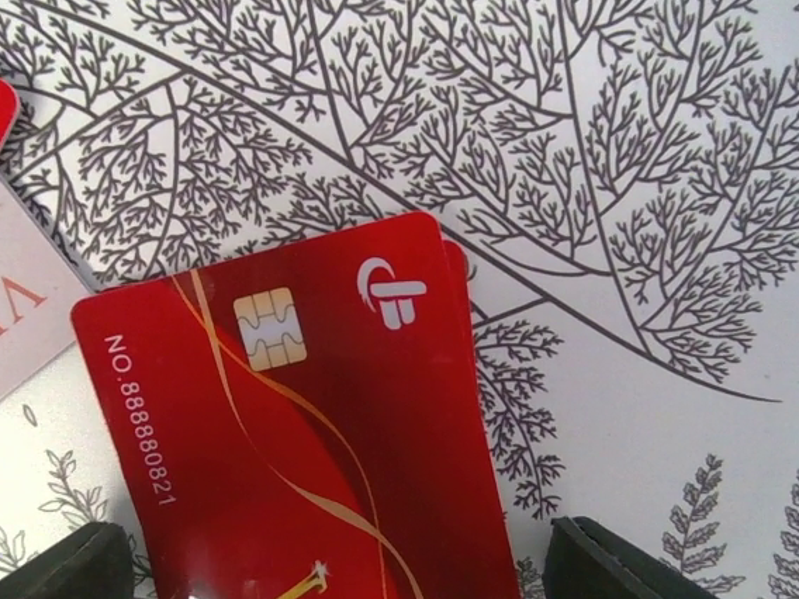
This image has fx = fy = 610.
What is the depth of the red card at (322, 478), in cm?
9.4
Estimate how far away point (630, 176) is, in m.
0.086
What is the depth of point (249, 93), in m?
0.085
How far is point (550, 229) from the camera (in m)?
0.088
